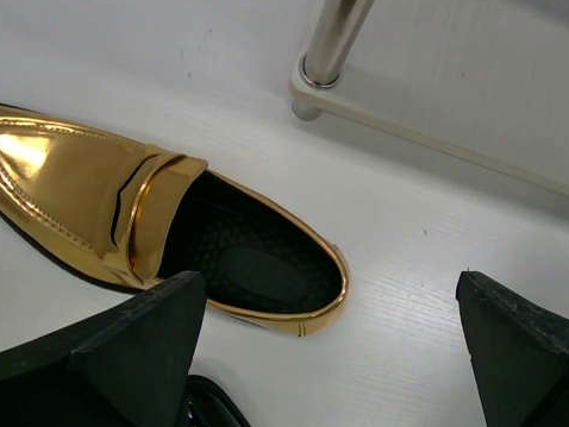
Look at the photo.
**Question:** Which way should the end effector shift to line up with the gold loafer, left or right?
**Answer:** left

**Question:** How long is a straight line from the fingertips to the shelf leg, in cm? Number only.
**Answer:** 16.1

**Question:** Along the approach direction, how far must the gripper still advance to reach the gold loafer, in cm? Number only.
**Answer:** 11.7

